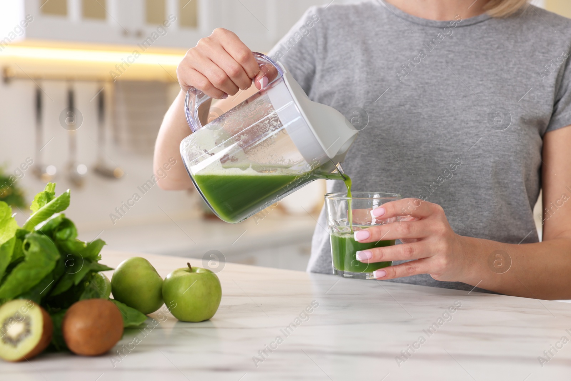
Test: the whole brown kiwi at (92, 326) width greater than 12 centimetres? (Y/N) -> N
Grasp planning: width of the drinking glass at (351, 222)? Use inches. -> 3.2 inches
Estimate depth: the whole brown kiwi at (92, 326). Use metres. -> 0.859 metres
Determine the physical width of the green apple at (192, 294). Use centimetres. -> 6.8 centimetres
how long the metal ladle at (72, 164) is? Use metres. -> 0.268 metres
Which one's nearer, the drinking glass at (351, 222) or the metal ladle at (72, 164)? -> The drinking glass
